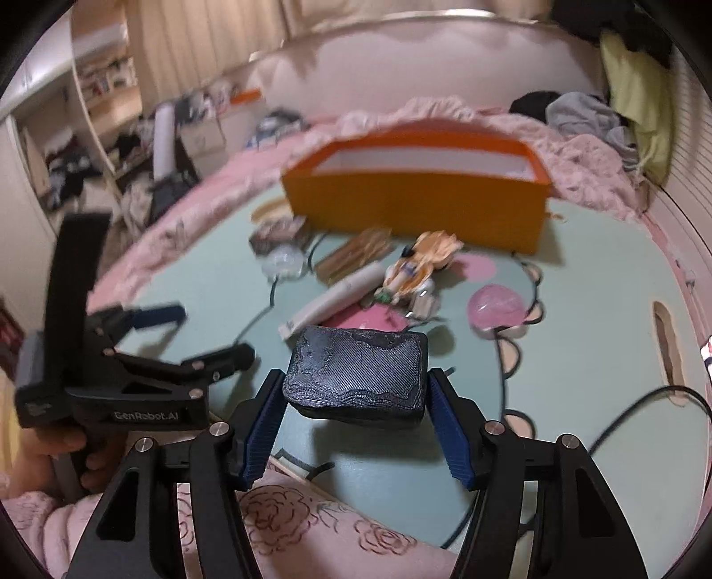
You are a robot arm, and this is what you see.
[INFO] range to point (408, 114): 0.794 m
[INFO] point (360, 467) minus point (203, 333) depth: -0.086 m
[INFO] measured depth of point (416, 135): 0.270 m
